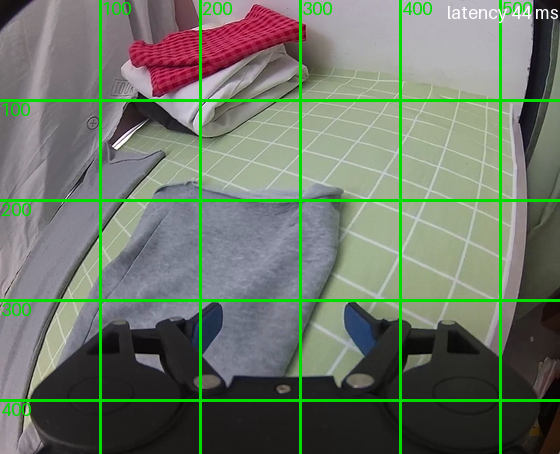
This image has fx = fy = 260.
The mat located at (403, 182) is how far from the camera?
22.0 cm
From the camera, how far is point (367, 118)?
29.3 cm
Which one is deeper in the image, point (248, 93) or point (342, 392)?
point (248, 93)
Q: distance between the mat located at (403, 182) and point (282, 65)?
29.3 cm
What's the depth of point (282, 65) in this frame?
35.4 cm
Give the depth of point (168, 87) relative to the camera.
30.0 cm
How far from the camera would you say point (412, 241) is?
18.5 cm
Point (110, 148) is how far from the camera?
44.1 cm
